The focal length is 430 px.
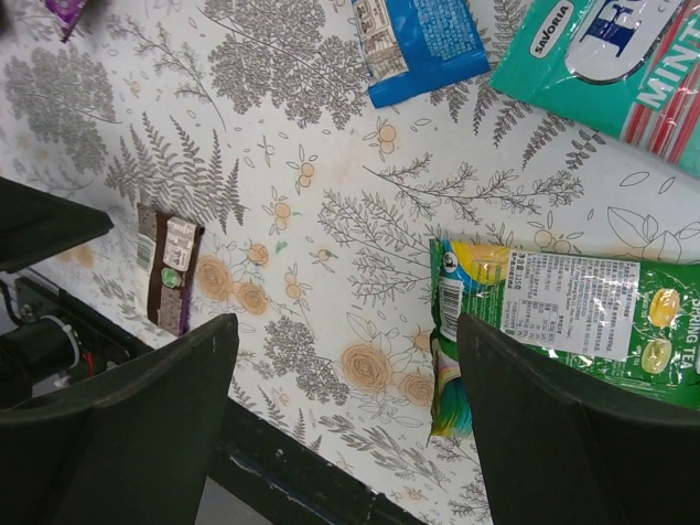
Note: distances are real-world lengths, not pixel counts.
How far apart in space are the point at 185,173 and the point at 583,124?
27.3cm

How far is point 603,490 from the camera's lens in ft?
0.206

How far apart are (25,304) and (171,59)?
1.280 feet

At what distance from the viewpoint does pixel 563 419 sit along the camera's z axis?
0.243 ft

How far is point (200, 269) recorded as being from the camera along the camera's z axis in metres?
0.363

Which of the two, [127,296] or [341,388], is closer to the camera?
[341,388]

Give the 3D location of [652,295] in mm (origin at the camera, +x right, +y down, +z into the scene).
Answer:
(141, 15, 201)

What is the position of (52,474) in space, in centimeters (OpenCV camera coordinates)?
(-4.0, 2.9, 5.8)

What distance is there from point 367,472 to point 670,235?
0.270 meters

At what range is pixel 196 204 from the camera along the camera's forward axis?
0.341 meters

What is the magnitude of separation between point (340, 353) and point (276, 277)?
0.074 metres

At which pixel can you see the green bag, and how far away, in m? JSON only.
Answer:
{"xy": [570, 308], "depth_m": 0.216}

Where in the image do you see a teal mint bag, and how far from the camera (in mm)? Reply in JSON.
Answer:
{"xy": [614, 64], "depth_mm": 180}

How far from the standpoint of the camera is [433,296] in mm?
253

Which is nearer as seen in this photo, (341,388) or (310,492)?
(341,388)

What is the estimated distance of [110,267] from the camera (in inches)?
16.59

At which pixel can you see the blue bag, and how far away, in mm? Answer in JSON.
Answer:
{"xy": [421, 43], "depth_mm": 215}

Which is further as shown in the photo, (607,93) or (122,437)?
(607,93)

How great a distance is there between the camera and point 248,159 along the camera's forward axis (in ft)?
1.001

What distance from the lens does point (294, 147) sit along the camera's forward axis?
28.5 centimetres
